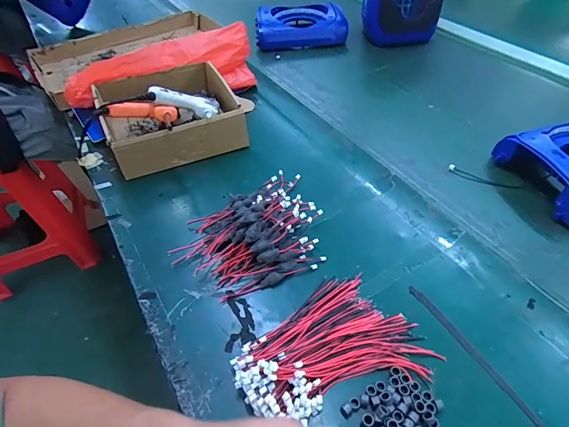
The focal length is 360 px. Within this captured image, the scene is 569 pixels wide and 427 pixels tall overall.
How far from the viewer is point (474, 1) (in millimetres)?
1308

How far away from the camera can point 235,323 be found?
394 mm

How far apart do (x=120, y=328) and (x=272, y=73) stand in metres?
0.982

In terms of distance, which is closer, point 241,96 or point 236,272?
point 236,272

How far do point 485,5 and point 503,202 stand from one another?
1.158 metres

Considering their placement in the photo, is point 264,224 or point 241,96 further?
point 241,96

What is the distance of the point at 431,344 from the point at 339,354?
0.326 ft

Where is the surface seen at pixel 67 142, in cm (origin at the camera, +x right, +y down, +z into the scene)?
(-58.8, -19.2, 97.0)

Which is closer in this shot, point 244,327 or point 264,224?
point 244,327

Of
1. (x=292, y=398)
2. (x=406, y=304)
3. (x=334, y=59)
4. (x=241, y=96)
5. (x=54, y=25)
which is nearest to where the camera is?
(x=292, y=398)

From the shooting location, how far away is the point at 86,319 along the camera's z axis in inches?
48.04

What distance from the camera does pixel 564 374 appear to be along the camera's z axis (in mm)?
353

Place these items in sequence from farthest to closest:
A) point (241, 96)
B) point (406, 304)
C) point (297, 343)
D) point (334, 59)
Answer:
point (334, 59) → point (241, 96) → point (406, 304) → point (297, 343)

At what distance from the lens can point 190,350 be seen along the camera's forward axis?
0.373m

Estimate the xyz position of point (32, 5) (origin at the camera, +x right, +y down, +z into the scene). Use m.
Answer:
(-0.605, -0.497, 0.857)

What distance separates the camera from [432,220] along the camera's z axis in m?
0.490

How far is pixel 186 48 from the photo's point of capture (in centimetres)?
63.7

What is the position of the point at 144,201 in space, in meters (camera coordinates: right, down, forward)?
(-0.203, -0.017, 0.518)

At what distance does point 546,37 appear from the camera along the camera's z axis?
3.922ft

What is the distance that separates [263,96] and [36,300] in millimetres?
1075

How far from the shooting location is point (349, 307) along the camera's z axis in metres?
0.394

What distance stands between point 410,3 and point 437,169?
0.420 metres

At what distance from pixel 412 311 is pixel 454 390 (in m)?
0.086
